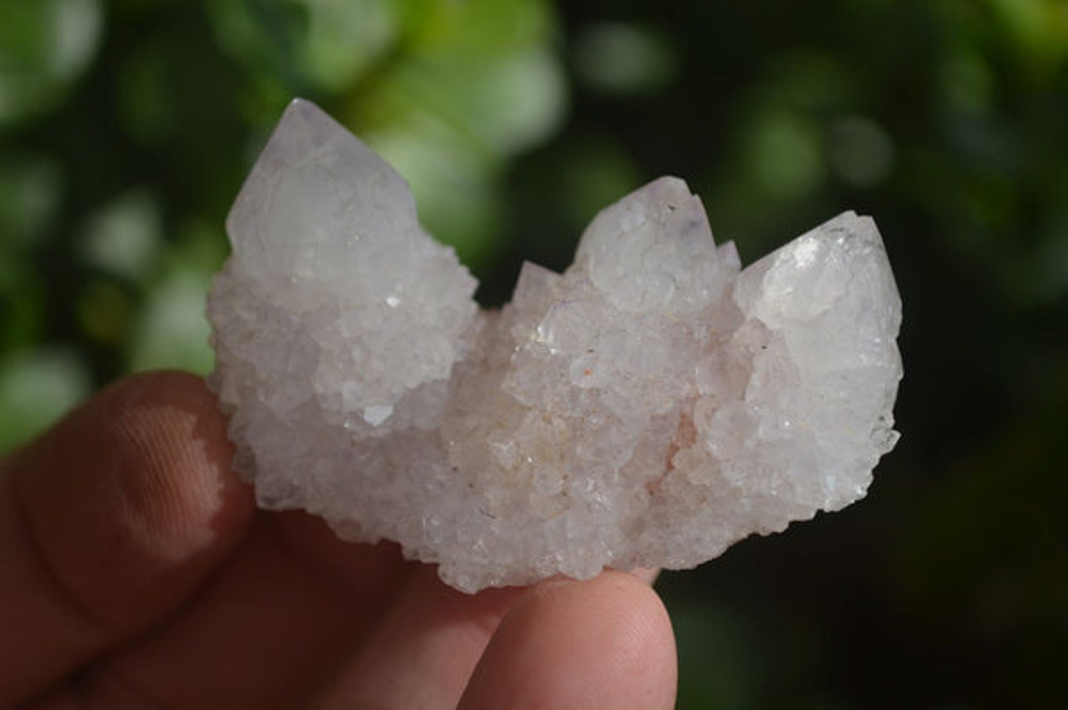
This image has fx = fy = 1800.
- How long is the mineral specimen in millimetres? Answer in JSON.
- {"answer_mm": 56}
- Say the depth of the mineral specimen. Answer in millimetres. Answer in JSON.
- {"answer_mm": 147}
